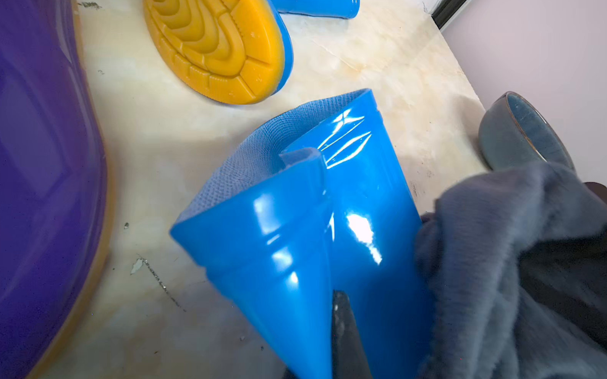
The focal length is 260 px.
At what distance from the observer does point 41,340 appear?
0.095 m

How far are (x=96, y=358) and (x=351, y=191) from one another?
0.423ft

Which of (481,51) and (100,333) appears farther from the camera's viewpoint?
(481,51)

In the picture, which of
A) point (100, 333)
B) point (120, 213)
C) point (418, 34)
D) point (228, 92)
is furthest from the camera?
point (418, 34)

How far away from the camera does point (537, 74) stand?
1.479ft

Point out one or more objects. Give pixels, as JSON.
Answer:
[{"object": "glossy blue rubber boot", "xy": [348, 224]}]

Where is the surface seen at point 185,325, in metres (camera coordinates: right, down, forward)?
(-0.058, 0.063, 0.137)

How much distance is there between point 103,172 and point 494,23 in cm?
73.2

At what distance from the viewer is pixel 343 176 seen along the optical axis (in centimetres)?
12.3

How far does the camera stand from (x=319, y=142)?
0.120 metres

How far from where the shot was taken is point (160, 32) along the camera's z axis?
181 millimetres

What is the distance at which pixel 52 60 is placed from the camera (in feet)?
0.398

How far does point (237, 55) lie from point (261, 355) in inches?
6.30

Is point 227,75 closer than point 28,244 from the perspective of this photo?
No

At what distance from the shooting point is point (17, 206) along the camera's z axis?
0.101m

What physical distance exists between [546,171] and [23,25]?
245 mm

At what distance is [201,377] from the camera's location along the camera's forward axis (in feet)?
0.435

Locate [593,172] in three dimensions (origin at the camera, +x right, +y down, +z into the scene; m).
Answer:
(0.478, -0.026, 0.387)
